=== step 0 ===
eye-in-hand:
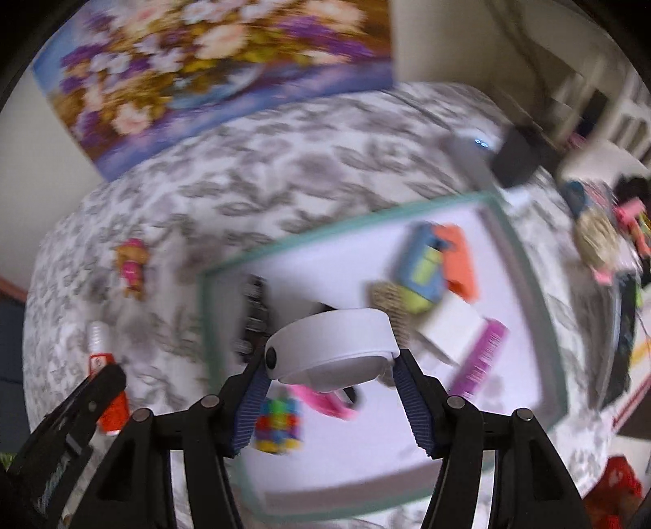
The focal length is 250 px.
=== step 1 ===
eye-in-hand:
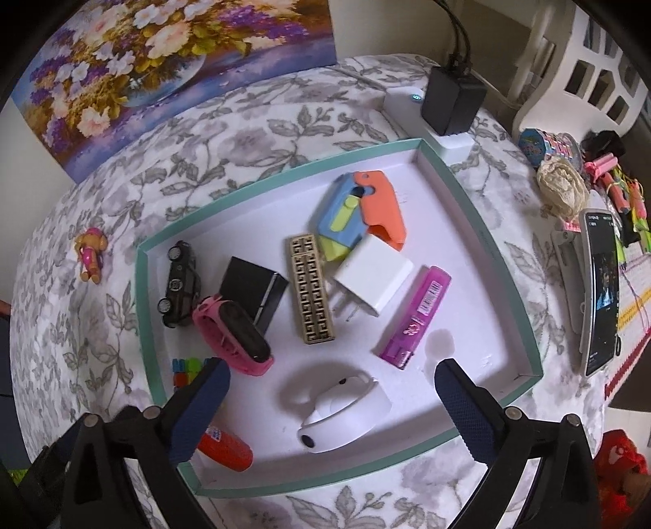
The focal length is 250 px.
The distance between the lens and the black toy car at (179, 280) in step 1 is 17.3 cm.
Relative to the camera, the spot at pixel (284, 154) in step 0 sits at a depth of 27.6 cm.
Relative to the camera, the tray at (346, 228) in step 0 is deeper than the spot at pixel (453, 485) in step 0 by 16.7 cm.
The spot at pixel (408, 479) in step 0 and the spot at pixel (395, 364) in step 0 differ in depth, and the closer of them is the spot at pixel (395, 364) in step 0.
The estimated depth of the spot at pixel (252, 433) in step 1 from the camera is 16.6 cm.
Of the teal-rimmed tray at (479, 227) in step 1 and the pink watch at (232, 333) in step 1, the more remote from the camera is the teal-rimmed tray.
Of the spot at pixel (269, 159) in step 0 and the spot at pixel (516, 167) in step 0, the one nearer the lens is the spot at pixel (516, 167) in step 0.
